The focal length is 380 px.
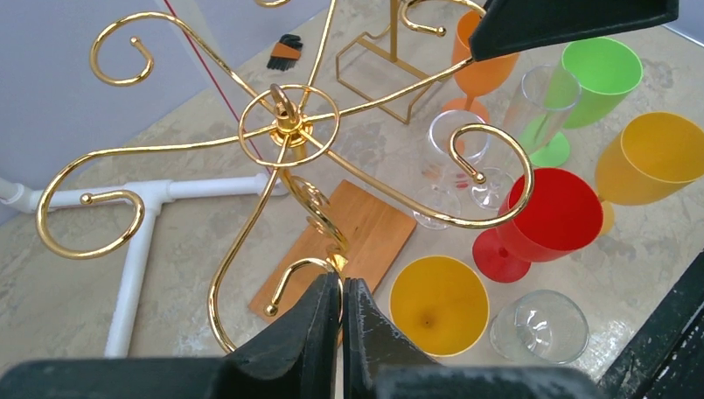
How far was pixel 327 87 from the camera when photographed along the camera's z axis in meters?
0.627

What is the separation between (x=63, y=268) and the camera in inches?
20.72

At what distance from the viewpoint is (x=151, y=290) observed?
50.3 cm

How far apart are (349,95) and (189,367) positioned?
2.006 feet

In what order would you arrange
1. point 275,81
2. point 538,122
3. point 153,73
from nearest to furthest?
point 538,122 → point 153,73 → point 275,81

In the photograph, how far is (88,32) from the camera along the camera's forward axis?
1.572 ft

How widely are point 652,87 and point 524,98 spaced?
1.327 ft

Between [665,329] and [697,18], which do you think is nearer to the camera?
[665,329]

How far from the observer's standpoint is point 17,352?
483 millimetres

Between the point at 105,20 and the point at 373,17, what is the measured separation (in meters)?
0.424

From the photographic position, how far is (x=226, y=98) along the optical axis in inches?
14.04

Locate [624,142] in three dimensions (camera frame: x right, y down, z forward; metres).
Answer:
(0.290, -0.061, 0.389)

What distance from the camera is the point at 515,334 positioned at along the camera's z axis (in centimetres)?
42.1

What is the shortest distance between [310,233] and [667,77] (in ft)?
2.015

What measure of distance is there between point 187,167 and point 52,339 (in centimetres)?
28.1

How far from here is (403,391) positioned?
3.1cm

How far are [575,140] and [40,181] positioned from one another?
0.798 metres

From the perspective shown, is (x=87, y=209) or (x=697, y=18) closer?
(x=87, y=209)

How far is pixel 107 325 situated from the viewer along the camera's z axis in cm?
48.7

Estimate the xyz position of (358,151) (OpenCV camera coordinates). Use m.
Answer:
(0.011, -0.072, 0.570)

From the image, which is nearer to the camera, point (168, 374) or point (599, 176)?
point (168, 374)

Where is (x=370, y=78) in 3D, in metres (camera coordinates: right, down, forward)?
(0.031, -0.202, 0.629)

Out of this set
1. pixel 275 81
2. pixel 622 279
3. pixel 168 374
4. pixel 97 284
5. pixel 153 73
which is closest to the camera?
pixel 168 374
